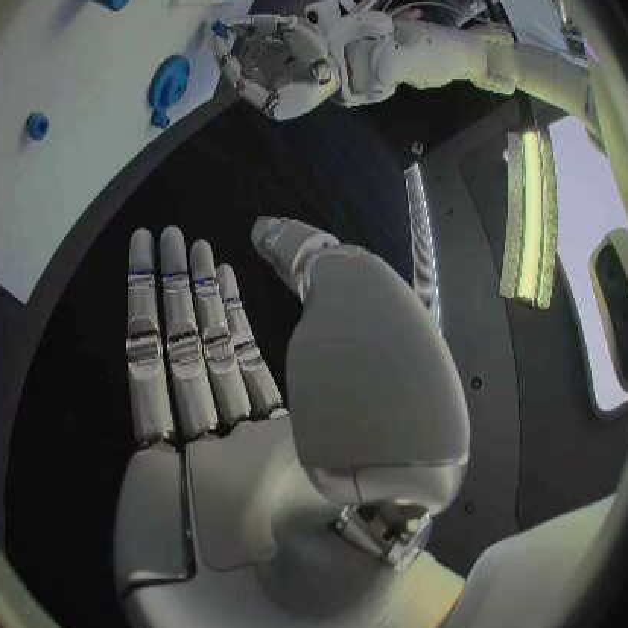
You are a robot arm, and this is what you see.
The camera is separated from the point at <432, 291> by 6.1 feet.
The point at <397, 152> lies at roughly 7.7 feet from the camera.
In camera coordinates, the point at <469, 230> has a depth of 5.4 feet.
